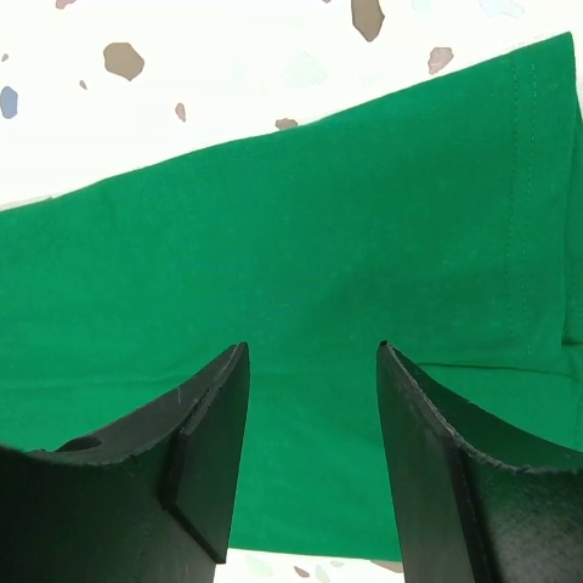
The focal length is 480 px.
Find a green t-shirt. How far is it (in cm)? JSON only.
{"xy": [423, 219], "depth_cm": 19.7}
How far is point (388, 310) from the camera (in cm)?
21.1
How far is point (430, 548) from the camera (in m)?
0.080
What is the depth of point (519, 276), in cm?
19.2
